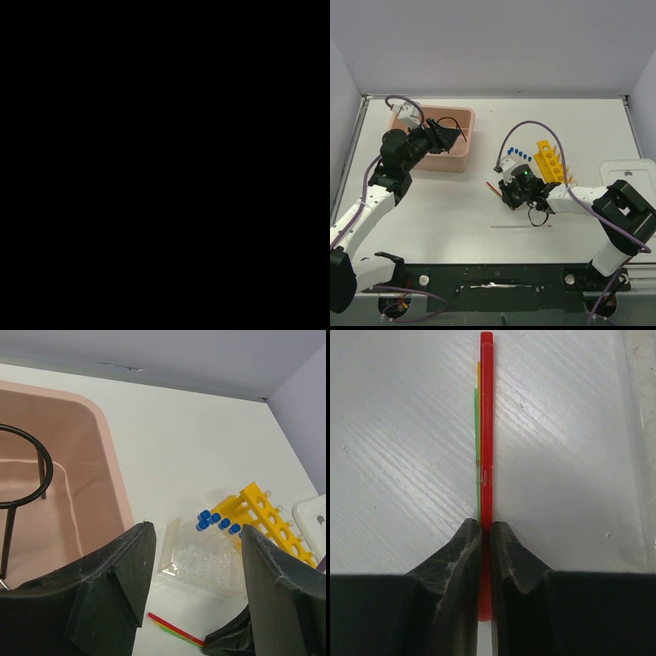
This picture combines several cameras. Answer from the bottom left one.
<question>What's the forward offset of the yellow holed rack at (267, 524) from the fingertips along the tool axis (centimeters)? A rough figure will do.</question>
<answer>That'd be 18 centimeters.</answer>
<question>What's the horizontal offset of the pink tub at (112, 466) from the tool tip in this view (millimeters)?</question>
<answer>86 millimeters left, roughly.</answer>
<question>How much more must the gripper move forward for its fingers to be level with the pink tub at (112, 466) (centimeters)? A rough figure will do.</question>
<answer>That'd be 12 centimeters.</answer>
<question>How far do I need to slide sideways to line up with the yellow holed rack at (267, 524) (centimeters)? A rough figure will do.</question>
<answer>Looks like 10 centimeters right.</answer>
